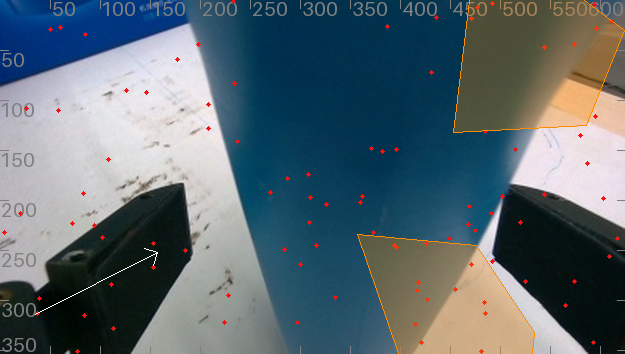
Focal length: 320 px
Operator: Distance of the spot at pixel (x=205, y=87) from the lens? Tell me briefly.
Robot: Approximately 0.276 meters.
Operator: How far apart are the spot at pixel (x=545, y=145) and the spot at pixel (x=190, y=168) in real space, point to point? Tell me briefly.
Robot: ~0.243 meters
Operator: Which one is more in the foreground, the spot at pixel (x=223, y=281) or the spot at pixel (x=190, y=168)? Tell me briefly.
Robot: The spot at pixel (x=223, y=281) is in front.
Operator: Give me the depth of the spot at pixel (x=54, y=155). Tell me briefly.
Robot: That's 0.225 meters.
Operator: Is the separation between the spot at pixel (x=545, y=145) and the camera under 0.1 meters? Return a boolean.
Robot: False
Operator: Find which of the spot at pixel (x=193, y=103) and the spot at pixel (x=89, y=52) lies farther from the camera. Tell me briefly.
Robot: That's the spot at pixel (x=89, y=52).
